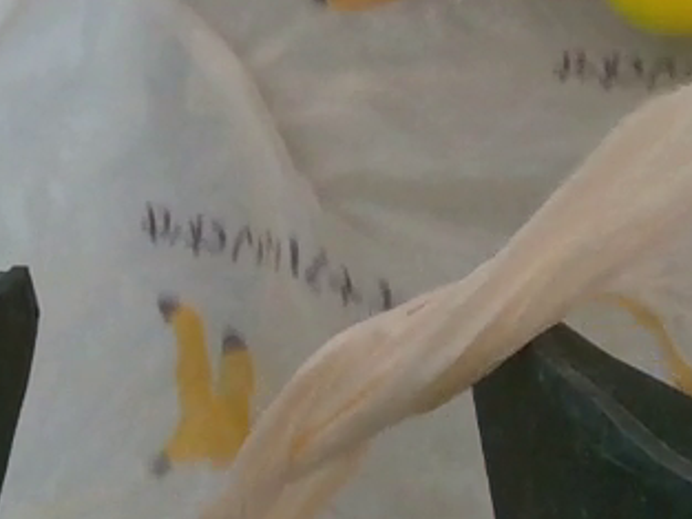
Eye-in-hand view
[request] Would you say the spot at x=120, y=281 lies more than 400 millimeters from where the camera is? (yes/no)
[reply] No
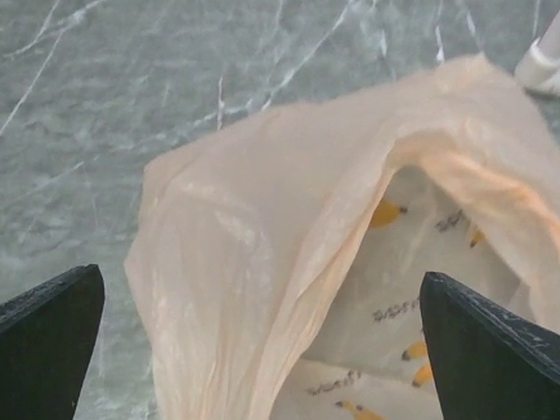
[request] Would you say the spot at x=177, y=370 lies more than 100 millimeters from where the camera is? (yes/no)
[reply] Yes
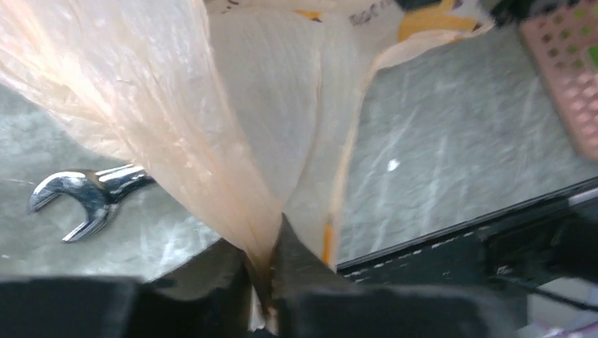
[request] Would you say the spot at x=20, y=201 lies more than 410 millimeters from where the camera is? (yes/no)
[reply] No
